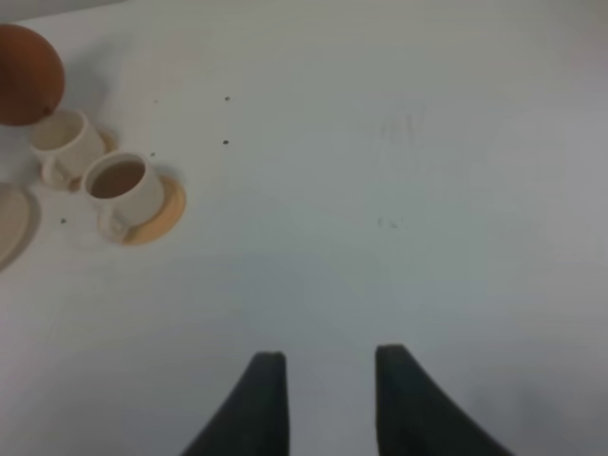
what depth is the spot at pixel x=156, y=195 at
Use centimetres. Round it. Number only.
47
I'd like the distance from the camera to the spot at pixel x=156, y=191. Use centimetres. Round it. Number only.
47
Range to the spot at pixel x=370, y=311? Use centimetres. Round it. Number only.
41
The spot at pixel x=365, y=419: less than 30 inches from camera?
Yes.
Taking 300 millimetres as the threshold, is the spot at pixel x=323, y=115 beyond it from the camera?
Yes.
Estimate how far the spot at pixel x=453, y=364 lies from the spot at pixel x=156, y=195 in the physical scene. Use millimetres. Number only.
267
